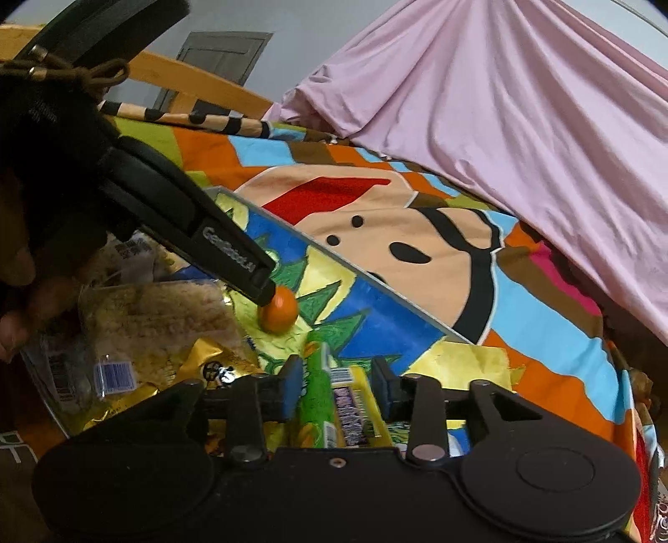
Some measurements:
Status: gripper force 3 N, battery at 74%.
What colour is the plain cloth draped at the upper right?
Light pink
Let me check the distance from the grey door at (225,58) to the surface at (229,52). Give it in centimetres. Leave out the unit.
4.0
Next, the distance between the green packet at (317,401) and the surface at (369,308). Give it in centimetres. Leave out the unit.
13.8
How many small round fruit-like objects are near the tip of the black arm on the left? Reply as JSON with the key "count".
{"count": 1}
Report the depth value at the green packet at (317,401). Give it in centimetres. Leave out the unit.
15.7
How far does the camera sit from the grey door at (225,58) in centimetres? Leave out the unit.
120.6
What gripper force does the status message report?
The reported gripper force is 3 N.
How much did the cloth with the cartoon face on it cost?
Can't tell from the photo
